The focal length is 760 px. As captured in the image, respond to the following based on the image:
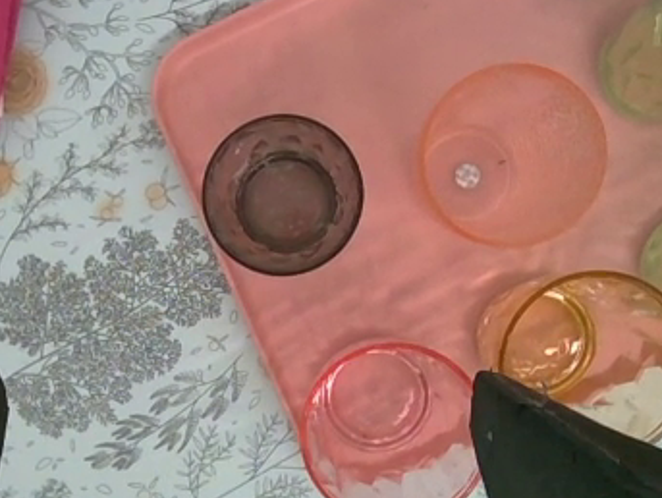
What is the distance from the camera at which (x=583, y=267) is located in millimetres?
432

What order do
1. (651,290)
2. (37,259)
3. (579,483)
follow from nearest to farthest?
1. (579,483)
2. (651,290)
3. (37,259)

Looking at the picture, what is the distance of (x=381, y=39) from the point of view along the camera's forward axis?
42.6 centimetres

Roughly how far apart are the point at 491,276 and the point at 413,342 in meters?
0.055

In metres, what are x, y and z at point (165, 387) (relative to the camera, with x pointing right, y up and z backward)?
(-0.096, -0.080, -0.426)

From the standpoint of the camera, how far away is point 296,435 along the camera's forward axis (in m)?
0.426

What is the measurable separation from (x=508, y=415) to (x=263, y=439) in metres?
0.316

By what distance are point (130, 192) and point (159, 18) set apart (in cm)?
9.9

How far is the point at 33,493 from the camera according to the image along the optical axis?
1.386 ft

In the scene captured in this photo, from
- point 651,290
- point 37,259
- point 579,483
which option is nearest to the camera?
point 579,483

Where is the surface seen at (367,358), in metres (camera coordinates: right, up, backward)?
(0.020, -0.061, -0.427)

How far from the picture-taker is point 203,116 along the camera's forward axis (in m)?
0.421

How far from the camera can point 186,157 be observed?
420mm

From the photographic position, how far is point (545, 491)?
115 mm

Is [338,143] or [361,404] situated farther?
[361,404]

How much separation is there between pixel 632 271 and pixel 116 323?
0.942 ft

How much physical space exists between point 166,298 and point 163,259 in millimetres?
22

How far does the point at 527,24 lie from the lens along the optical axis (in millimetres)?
430

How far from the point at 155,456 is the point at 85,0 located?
0.265 metres

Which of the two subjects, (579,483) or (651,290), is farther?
(651,290)

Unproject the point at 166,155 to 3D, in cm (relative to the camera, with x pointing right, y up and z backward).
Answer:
(-9.4, 5.3, -42.5)

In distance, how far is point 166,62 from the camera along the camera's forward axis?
0.411m

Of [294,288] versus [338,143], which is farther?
[294,288]
